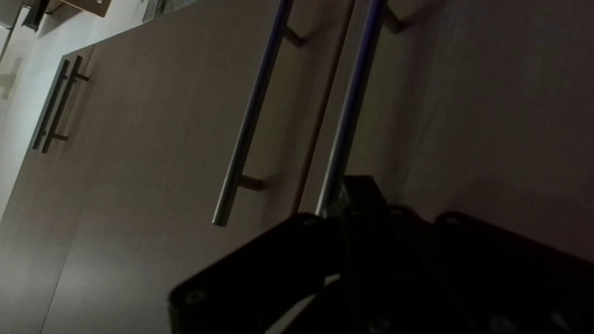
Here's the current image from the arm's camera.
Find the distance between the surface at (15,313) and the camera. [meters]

0.578

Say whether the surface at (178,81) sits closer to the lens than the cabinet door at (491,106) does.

no

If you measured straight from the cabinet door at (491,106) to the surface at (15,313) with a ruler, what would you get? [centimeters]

76.0

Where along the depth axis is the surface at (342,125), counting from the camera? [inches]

7.9

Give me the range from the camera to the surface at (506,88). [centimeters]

17.6

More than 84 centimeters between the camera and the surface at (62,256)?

no

